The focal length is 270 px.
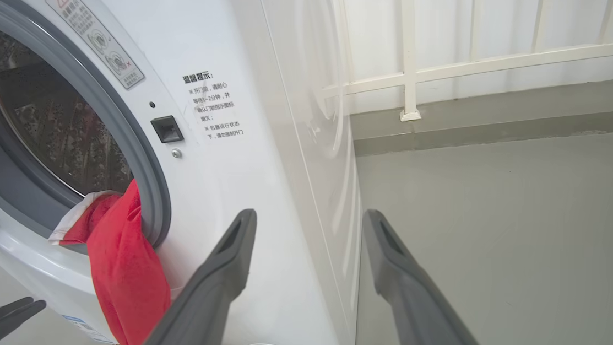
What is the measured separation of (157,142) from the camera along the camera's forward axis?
0.23 metres

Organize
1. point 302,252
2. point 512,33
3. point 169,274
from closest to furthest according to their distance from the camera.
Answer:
point 302,252 → point 169,274 → point 512,33

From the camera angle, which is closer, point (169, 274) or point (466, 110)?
point (169, 274)

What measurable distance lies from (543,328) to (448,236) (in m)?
0.24

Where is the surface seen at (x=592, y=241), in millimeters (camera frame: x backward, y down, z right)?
(-540, 142, 596)

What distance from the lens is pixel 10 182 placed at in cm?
36.0

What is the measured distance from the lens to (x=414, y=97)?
3.101 feet

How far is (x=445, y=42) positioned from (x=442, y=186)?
0.47 m

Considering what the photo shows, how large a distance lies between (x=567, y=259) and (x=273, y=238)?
62.7cm

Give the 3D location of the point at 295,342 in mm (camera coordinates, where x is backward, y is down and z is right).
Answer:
(-340, 218, -14)

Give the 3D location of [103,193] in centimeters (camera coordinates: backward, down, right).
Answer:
(-44.7, 3.7, -34.8)

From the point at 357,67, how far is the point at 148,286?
88.6cm

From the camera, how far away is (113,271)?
297 millimetres

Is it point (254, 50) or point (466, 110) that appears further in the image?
point (466, 110)

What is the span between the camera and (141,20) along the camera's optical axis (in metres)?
0.16

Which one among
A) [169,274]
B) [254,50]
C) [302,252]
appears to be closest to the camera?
[254,50]

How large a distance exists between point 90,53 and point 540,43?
3.678 feet

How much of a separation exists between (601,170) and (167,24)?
1.04 meters

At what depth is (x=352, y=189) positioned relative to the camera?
566 mm

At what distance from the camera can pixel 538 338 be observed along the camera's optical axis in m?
0.42

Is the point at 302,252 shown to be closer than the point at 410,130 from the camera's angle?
Yes

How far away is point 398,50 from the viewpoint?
0.89m

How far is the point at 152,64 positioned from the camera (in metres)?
0.18
